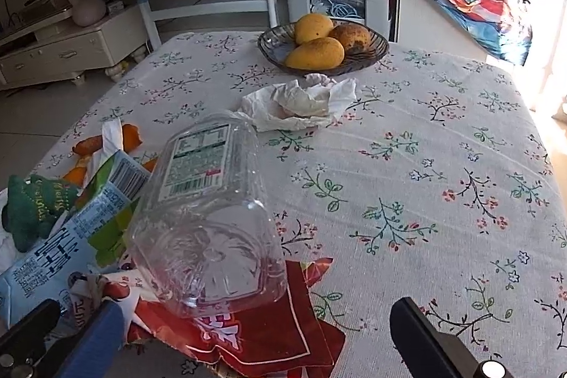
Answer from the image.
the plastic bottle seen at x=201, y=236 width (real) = 0.06m
